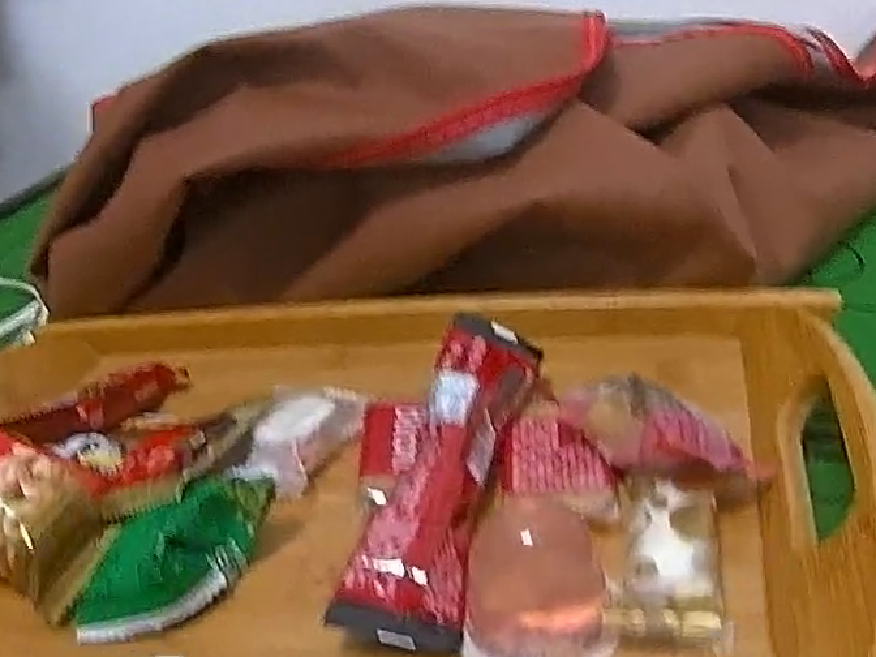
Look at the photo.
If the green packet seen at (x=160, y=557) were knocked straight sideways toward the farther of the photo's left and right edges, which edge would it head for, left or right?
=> right
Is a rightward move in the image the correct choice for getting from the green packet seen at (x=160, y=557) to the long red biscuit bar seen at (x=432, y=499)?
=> yes
